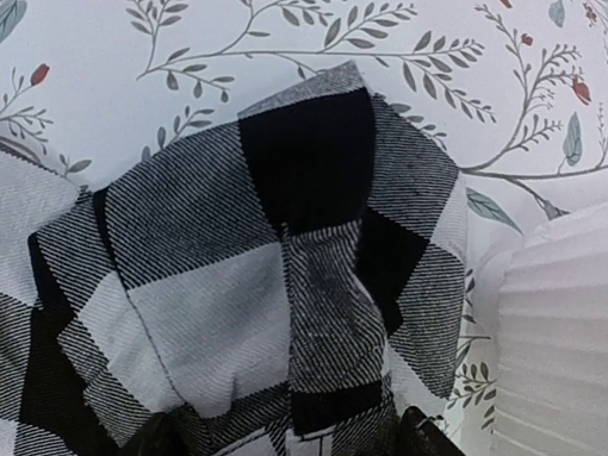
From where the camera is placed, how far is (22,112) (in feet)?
0.355

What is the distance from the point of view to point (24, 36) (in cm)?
11.0

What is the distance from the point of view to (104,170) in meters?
0.114

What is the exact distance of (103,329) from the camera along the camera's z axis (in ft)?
0.304

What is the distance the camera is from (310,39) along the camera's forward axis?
136mm

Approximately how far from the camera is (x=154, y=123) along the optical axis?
119mm

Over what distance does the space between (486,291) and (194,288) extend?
0.107 metres

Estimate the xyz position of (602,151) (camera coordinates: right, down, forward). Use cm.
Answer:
(15.8, -3.9, 17.2)

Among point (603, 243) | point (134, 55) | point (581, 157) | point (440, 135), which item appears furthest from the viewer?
point (581, 157)

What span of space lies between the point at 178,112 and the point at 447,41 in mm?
114

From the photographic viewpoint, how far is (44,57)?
0.112 m

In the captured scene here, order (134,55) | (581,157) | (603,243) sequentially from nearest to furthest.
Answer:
(603,243) → (134,55) → (581,157)

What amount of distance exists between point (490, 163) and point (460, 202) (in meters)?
0.039

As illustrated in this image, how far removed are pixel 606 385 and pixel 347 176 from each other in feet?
0.260

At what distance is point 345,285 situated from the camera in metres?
0.087

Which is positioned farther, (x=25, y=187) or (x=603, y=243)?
(x=25, y=187)

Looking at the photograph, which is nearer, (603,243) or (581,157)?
(603,243)

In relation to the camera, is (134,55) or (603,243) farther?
(134,55)

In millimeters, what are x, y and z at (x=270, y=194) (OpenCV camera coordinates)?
(-8, -8, 96)

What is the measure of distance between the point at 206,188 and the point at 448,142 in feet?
0.310

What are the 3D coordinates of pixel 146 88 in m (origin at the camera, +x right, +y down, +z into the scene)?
(-0.051, -0.045, 0.120)

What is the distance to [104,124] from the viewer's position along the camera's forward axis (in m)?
0.115

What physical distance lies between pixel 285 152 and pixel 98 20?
0.089 metres
